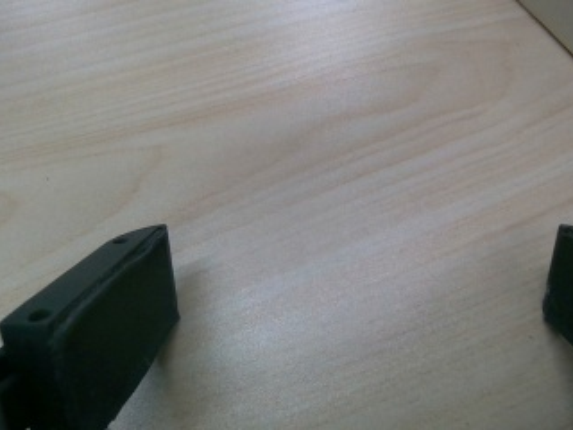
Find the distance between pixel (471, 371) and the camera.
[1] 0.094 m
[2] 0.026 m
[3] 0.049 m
[1] 0.094 m
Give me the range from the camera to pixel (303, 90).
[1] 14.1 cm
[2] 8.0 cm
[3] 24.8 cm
[1] 14.1 cm
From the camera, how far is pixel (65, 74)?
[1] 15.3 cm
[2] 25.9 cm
[1] 15.3 cm
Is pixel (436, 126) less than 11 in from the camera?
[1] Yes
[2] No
[1] Yes
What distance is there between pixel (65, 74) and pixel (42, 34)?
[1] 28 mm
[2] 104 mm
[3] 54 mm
[1] 28 mm
